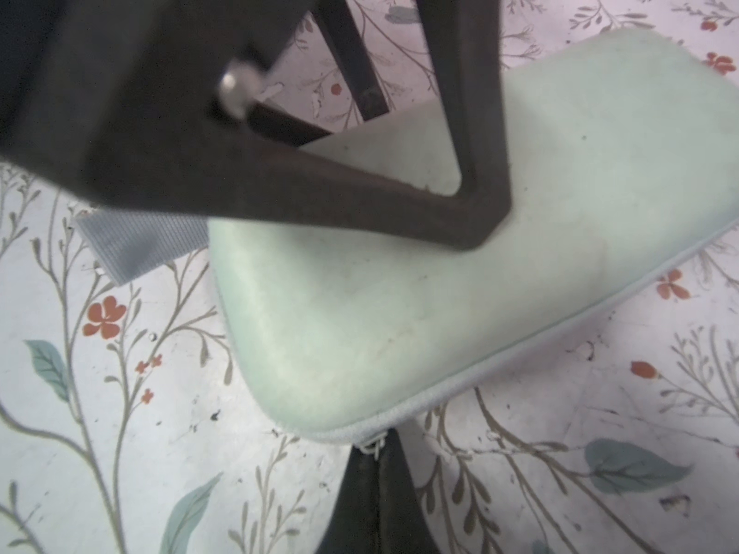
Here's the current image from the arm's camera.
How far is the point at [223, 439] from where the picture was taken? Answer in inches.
Estimated at 4.1 inches.
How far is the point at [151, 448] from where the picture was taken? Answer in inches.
Estimated at 4.1 inches.
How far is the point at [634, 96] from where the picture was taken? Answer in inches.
Estimated at 4.3 inches.
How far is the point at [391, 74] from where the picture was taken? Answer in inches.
Estimated at 6.6 inches.
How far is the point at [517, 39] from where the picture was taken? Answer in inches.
Estimated at 6.8 inches.
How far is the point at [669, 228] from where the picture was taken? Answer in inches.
Estimated at 3.5 inches.
